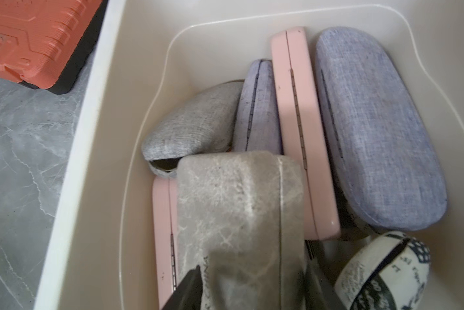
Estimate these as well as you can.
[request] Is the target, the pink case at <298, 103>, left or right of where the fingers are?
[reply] Right
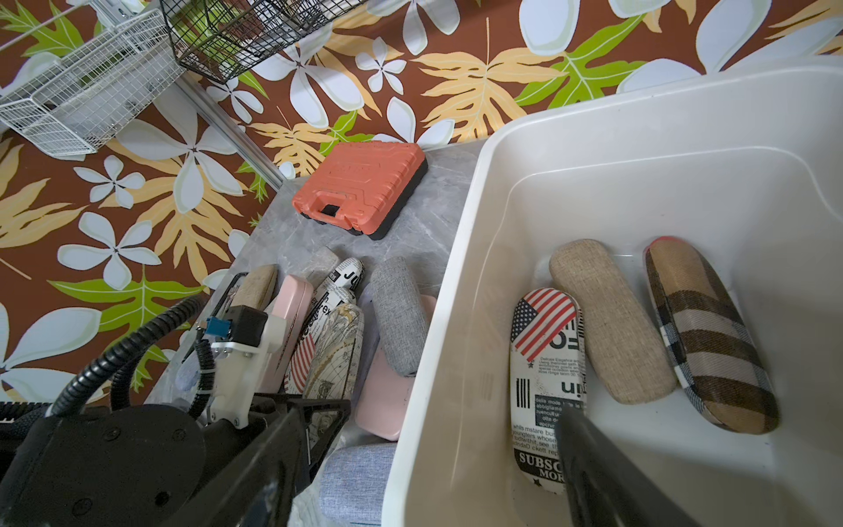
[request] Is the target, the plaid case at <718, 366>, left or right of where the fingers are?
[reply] Right
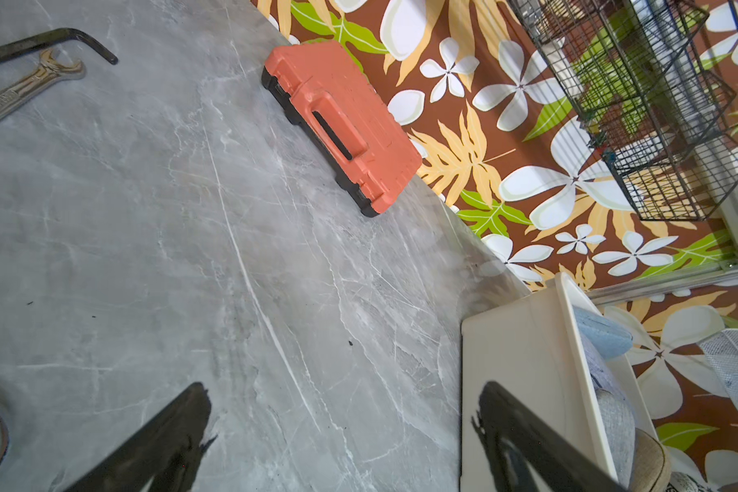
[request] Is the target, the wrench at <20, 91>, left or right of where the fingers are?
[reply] Left
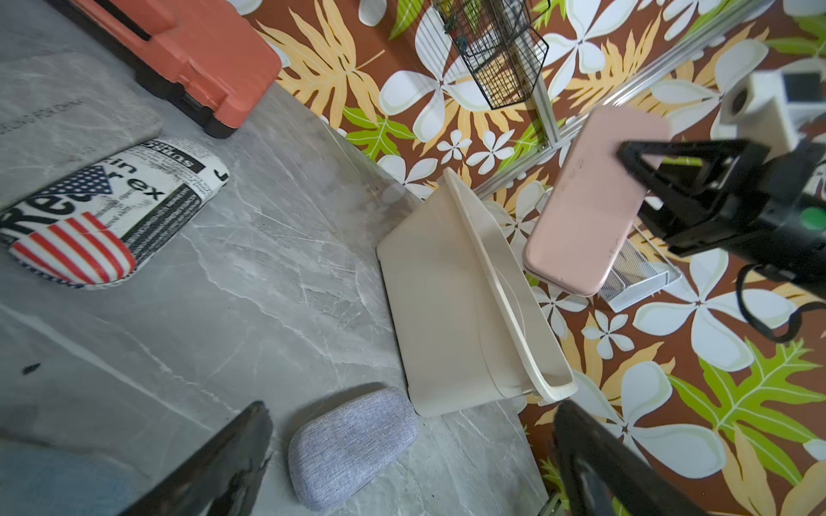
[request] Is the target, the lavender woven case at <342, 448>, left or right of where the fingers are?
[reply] Left
